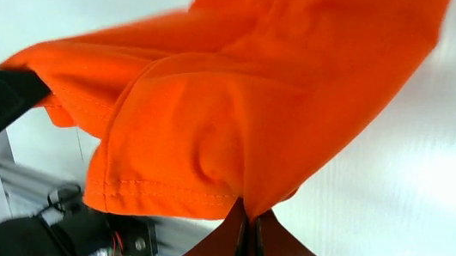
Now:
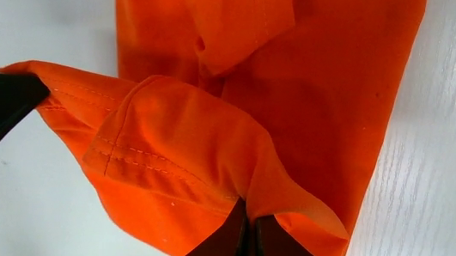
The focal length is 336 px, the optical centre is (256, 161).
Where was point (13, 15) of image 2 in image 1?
out of view
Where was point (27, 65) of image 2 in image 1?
moved
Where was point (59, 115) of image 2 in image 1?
moved
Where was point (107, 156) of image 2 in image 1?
moved
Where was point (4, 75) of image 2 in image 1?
moved
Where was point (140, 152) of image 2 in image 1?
moved
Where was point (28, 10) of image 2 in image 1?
out of view
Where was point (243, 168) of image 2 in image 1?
moved
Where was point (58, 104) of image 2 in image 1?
moved
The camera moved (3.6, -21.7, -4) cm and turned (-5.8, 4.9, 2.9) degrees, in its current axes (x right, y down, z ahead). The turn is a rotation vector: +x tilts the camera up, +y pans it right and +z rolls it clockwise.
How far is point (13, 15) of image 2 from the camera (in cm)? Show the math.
Same point in image 1: out of view, so can't triangulate
Depth by eye ≈ 28.6 cm
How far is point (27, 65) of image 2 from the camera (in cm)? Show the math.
Same point in image 1: it moved, so can't triangulate
Depth by eye ≈ 17.6 cm
